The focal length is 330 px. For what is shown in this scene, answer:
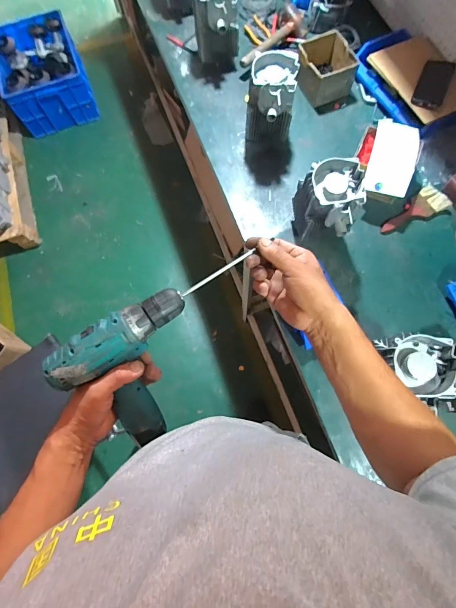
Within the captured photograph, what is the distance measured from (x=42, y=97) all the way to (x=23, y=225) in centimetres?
71.6

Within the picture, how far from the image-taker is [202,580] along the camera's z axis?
6.93 inches

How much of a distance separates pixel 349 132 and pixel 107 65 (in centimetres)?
184.9

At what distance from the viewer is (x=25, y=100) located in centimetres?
173.4

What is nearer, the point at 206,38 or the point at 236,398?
the point at 206,38

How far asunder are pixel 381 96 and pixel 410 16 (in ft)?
1.207

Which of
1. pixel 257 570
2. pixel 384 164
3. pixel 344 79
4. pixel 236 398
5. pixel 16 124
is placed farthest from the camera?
pixel 16 124

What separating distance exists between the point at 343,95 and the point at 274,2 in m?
0.510

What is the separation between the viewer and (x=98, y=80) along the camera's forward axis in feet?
6.831

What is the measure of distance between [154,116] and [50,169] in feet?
2.237

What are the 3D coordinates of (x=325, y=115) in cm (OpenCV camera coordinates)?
(30.8, -59.4, 104.1)

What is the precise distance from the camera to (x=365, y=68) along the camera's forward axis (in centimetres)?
103.7

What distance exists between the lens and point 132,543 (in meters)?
0.217

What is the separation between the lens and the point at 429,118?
0.909m

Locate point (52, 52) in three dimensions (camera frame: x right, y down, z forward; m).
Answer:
(-1.029, -1.473, 1.939)

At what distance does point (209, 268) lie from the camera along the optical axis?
1.592 m

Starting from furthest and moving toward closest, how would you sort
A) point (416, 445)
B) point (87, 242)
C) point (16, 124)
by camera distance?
point (16, 124), point (87, 242), point (416, 445)

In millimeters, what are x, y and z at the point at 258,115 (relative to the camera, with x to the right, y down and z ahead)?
(81, -502, 882)

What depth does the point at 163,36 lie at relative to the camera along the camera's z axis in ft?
3.823

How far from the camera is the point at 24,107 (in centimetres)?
174.6

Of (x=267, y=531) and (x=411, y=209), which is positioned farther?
(x=411, y=209)

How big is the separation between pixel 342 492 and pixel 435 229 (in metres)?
0.912
